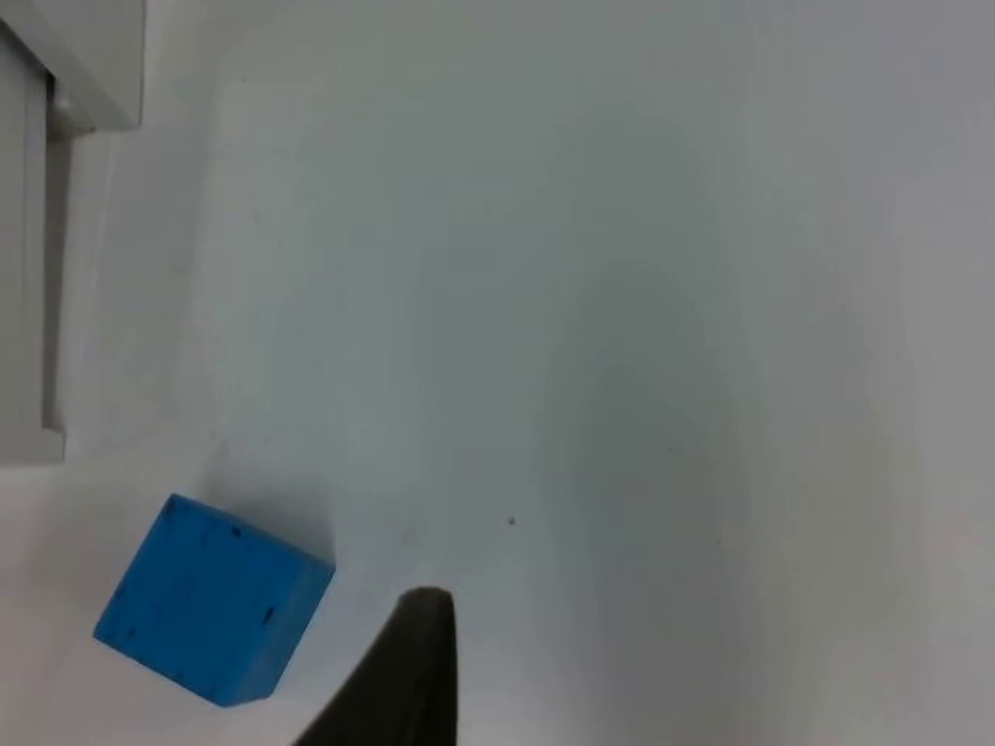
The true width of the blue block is 0.06 m.
